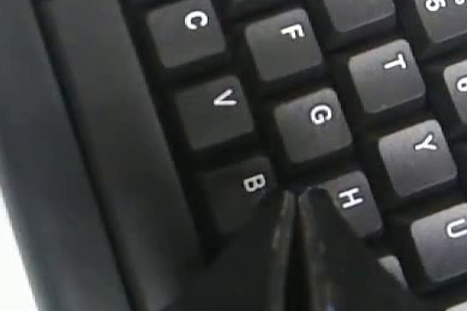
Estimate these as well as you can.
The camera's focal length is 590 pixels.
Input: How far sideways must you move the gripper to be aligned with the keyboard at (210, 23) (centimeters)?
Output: left: 1.8 cm
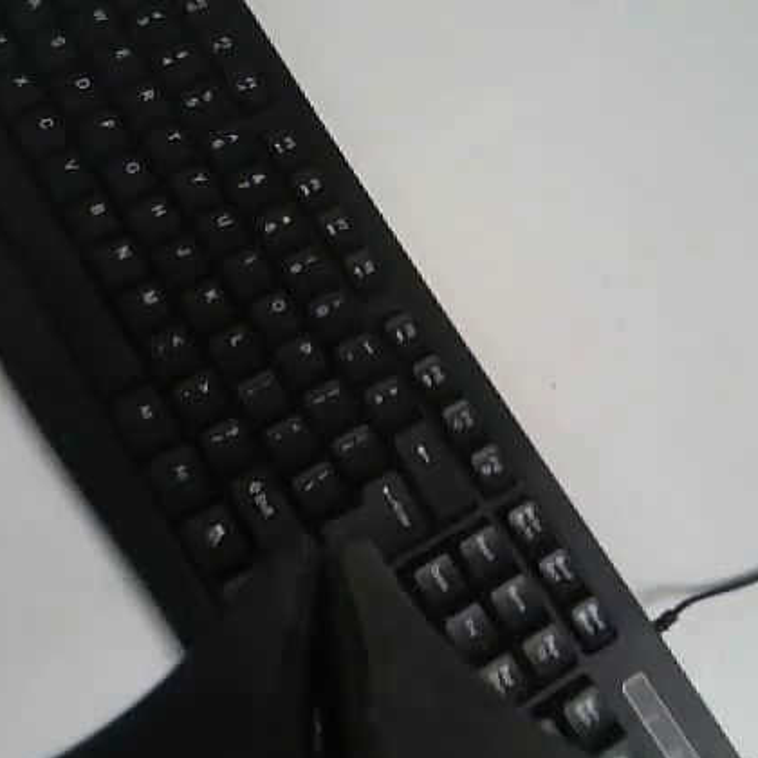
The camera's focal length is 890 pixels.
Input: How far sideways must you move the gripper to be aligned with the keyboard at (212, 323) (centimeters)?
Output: left: 3.3 cm
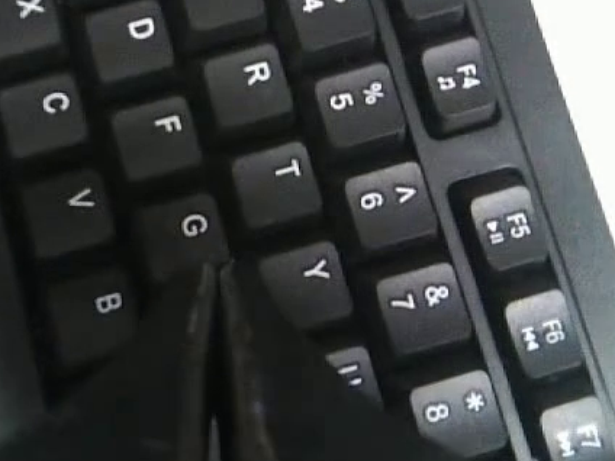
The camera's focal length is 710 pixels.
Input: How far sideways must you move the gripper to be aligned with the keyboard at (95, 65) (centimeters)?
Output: left: 2.2 cm
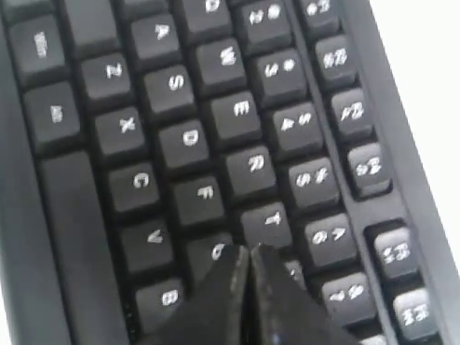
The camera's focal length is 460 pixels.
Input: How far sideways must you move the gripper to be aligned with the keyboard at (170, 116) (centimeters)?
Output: left: 2.5 cm
